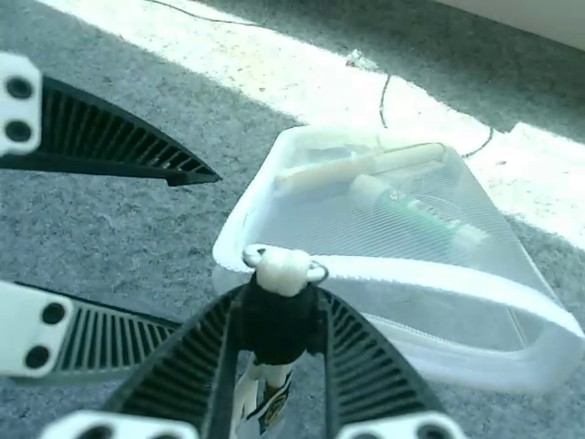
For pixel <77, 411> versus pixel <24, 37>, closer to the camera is pixel <77, 411>.
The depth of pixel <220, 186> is 11.8 in.
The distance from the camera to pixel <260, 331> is 4.4 in.
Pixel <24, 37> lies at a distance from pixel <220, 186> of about 9.6 in.
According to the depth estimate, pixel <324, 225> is 9.2 in from the camera.
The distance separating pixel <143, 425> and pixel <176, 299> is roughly 7.4 in.
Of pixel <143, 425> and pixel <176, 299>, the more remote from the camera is pixel <176, 299>.
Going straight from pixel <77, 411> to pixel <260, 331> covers 6.7 in.
